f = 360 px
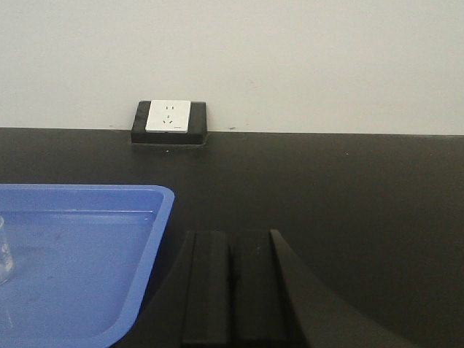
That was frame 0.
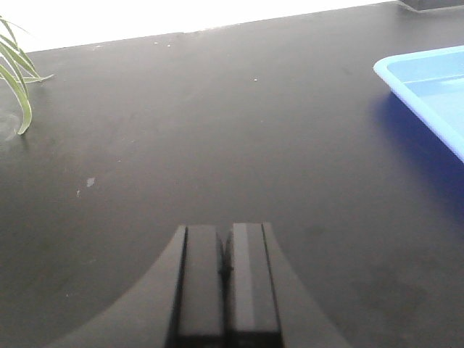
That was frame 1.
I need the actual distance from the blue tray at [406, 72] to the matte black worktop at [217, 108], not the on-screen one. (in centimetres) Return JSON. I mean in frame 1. {"value_cm": 23.6}
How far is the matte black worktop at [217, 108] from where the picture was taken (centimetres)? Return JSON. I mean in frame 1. {"value_cm": 46.1}
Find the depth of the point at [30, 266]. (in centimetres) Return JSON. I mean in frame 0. {"value_cm": 38.8}
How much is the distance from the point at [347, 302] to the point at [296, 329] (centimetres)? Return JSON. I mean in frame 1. {"value_cm": 17.9}
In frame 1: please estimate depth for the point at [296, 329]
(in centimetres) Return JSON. {"value_cm": 7.0}
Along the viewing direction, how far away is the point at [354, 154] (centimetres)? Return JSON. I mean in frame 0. {"value_cm": 68.3}
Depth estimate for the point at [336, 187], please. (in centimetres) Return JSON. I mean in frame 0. {"value_cm": 56.3}
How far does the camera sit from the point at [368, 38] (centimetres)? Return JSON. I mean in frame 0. {"value_cm": 73.1}
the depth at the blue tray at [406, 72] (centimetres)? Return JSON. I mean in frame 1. {"value_cm": 43.8}
